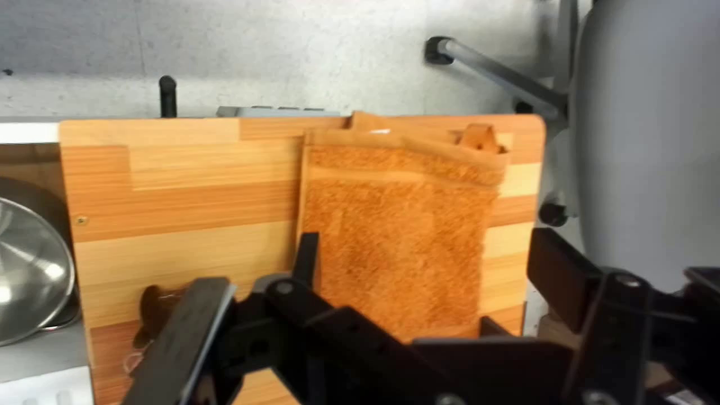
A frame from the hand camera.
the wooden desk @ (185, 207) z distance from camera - 28 cm
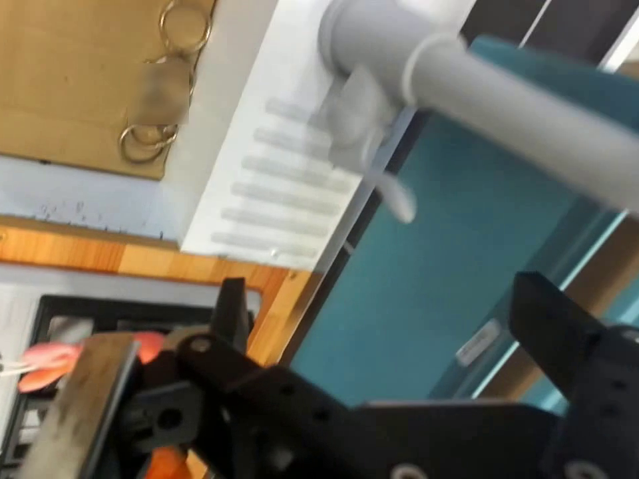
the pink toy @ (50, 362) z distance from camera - 28 cm
